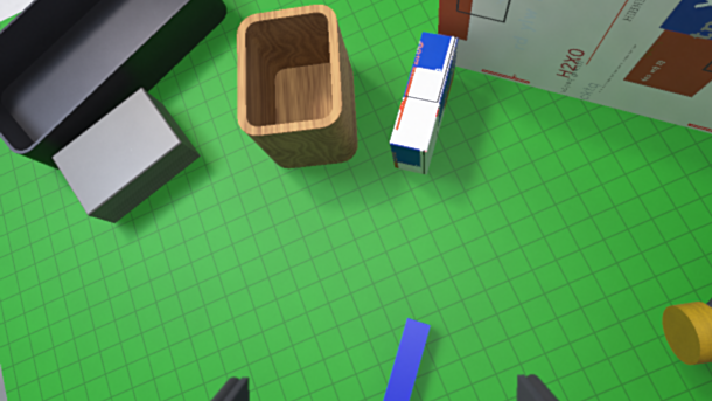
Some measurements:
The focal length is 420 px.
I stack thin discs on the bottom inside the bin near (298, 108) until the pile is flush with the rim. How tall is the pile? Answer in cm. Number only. 5.2
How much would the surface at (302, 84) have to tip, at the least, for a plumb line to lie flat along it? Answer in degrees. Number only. 90
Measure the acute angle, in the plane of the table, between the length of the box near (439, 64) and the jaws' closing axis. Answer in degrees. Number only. 73
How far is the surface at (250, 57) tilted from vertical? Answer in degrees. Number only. 2
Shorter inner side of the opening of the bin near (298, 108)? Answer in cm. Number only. 5.2
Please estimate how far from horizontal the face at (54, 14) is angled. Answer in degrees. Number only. 90
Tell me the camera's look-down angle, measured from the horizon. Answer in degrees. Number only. 72
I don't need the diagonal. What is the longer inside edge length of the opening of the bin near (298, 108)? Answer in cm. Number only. 7.0
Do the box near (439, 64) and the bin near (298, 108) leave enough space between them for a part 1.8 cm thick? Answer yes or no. yes
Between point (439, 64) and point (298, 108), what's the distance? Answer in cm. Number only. 10.6
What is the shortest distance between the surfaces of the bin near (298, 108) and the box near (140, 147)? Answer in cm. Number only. 5.4
